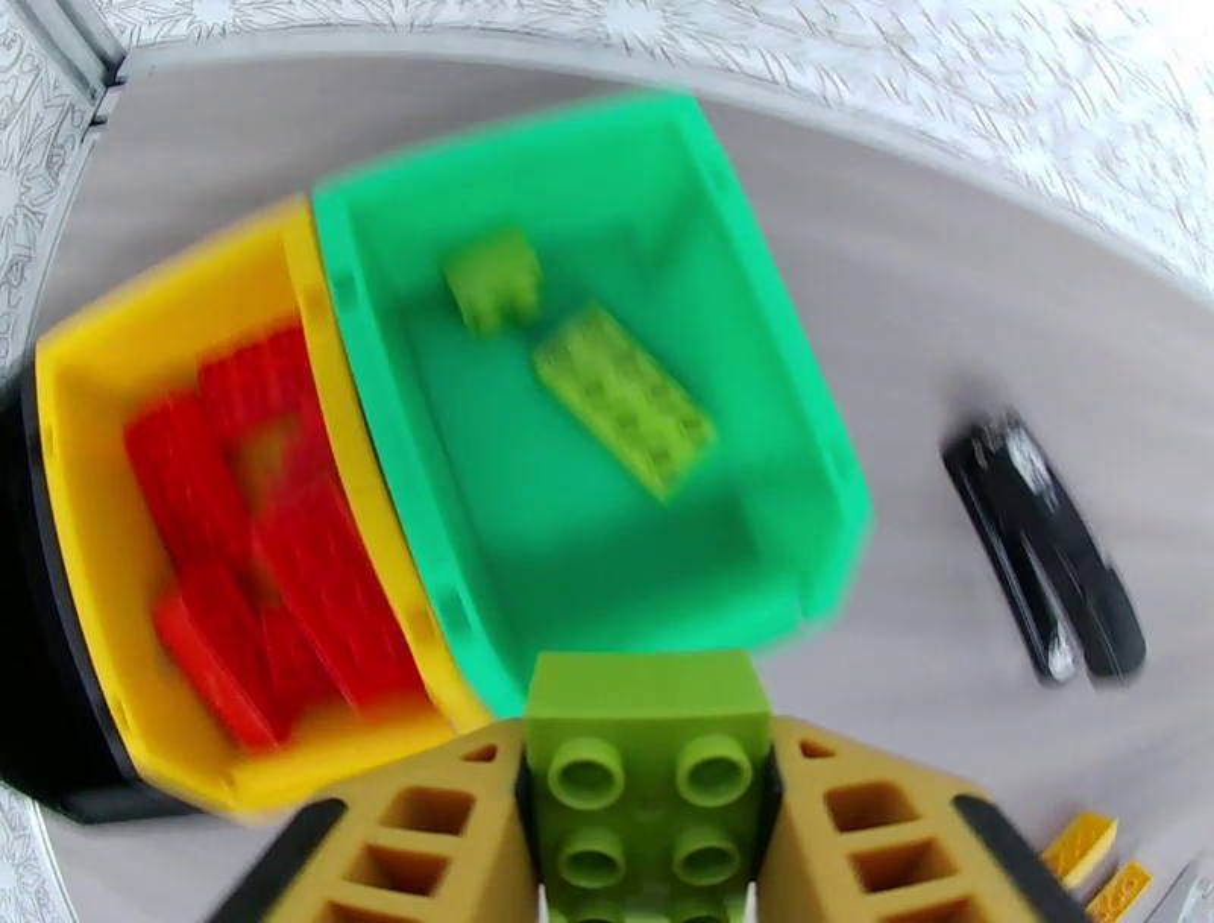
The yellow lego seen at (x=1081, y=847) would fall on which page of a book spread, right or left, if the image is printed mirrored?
left
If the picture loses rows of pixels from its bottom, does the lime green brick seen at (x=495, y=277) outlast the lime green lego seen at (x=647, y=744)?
yes
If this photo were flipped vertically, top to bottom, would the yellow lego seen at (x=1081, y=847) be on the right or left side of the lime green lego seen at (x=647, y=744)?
right
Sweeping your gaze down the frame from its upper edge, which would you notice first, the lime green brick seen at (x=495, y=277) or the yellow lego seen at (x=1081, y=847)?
the lime green brick
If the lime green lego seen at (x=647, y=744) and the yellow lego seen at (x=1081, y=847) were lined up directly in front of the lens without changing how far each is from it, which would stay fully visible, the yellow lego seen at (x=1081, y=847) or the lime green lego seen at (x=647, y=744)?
the lime green lego
